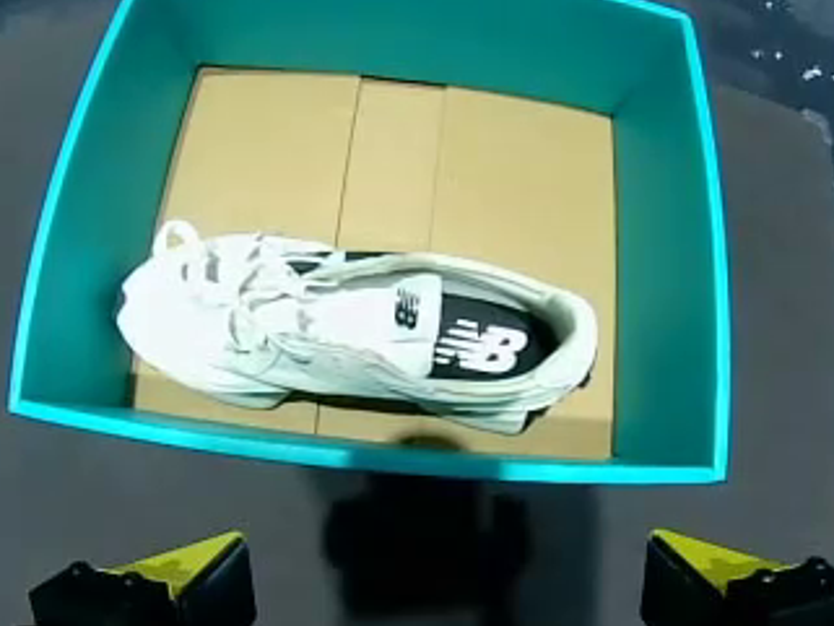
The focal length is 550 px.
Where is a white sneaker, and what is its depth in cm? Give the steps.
Pixel: (248, 318)
Edges: (349, 395), (366, 256)
Span in the image = sqrt((366 - 349)**2 + (395 - 256)**2) = 140 px
Physical span ~ 7.3 cm
Depth = focal length * physical span / span in the image = 550 * 7.3 / 140 = 28.7 cm
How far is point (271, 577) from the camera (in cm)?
34.9
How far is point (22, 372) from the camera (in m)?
0.22
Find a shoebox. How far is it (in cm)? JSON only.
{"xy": [359, 100], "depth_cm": 40.1}
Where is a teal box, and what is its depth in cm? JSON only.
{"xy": [404, 19], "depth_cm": 33.2}
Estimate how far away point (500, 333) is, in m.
0.34
